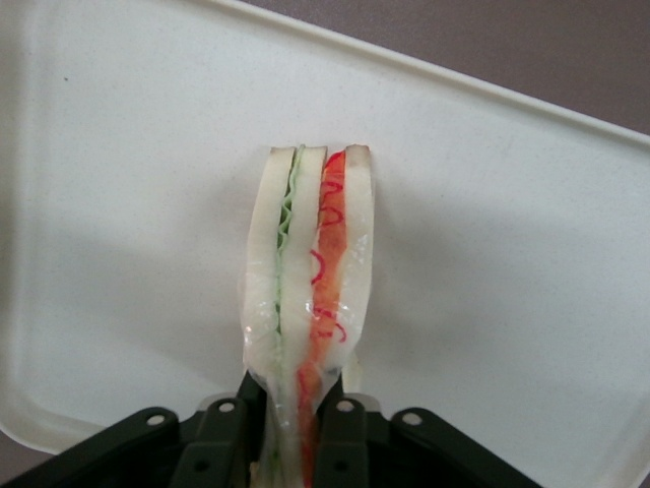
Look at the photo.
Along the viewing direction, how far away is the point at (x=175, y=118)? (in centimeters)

18.5

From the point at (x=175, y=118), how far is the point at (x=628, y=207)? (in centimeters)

21.9

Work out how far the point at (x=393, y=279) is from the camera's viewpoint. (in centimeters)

20.4

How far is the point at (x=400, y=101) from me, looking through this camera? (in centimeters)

17.7

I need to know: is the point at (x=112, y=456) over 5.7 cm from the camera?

yes

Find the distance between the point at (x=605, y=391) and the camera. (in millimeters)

218

